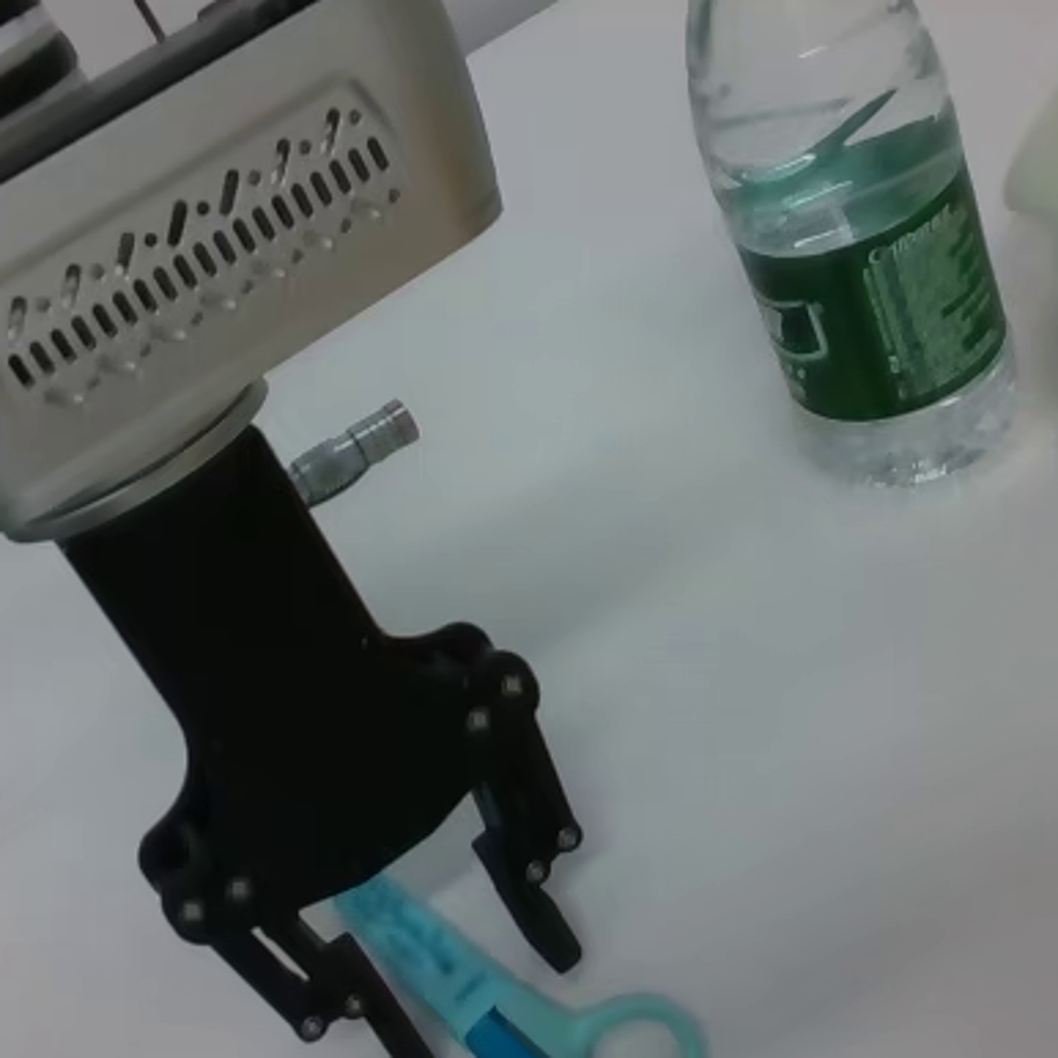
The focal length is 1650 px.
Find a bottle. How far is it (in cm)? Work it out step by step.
Location: (853, 201)
Edges: (729, 224), (965, 165)
Size in pixels = √((965 − 729)² + (224 − 165)²) = 243 px
Real size ≈ 5.7 cm
Depth = focal length × real size ÷ size in pixels = 1650 × 5.7 ÷ 243 = 38.7 cm
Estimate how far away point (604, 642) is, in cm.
45.8
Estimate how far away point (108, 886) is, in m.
0.468
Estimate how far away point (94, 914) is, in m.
0.462
